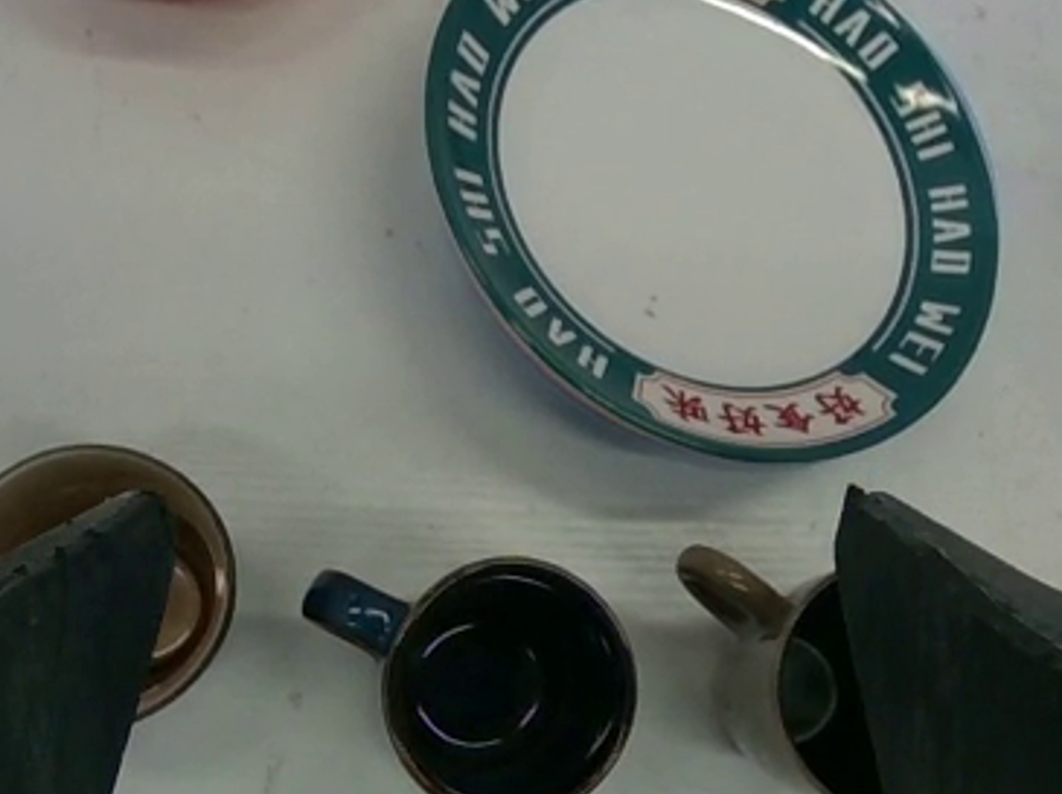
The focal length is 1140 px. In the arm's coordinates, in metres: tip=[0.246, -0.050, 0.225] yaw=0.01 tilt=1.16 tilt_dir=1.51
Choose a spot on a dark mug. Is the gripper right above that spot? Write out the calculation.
Dark mug: at (510, 667)
Going straight down, the gripper lands at: (419, 665)
Error right in the picture ≈ 0.030 m
Error up in the picture ≈ 0.004 m
Picture right, in the arm's axes = (cos(yaw), sin(yaw)) = (cos(0.01), sin(0.01)) = (1.000, 0.010)
Picture up, in the arm's axes = (-sin(yaw), cos(yaw)) = (-0.010, 1.000)
Move = error right × picture right + error up × picture up = 0.030 × (1.000, 0.010) + 0.004 × (-0.010, 1.000) = (0.030, 0.004) m
Goal = tip + move = (0.246, -0.050) + (0.030, 0.004) = (0.276, -0.046) m
Distance to move = √(0.030² + 0.004²) = 0.030 m
Lined up (within 0.02 m)? 0.030 ≥ 0.02, so no
